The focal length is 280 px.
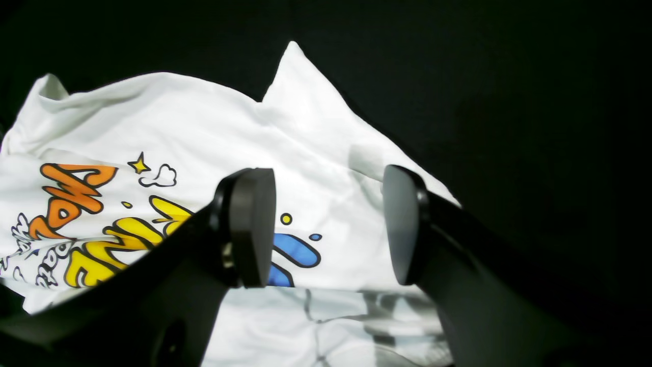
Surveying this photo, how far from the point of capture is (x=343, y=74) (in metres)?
0.251

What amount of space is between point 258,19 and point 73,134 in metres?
0.229

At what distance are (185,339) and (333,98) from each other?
0.220 meters

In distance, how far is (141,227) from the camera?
0.270 meters

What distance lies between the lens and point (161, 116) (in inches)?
10.82

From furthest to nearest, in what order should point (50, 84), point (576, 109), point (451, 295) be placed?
point (50, 84) → point (576, 109) → point (451, 295)

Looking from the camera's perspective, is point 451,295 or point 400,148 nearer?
point 451,295

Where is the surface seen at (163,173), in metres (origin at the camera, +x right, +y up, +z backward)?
(-0.159, 0.010, -0.271)

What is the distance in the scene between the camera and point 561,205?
0.667ft

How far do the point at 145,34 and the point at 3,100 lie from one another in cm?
20.3

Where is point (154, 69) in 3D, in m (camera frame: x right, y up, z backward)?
(-0.179, 0.119, -0.288)

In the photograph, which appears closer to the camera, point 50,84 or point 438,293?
point 438,293

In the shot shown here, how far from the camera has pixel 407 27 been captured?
0.244 metres

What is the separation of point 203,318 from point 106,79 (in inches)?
13.36

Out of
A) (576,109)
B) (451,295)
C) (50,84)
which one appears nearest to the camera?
(451,295)

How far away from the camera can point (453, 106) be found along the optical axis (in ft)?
0.750

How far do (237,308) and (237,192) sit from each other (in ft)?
0.655

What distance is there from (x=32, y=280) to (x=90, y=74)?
0.735 feet

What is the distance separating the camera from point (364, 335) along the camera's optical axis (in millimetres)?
220

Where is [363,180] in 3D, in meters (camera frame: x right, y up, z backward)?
(0.031, 0.003, -0.234)

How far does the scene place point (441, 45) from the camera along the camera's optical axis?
0.237 metres

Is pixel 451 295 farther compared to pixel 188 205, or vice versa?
pixel 188 205

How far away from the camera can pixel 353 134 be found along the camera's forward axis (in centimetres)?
24.2
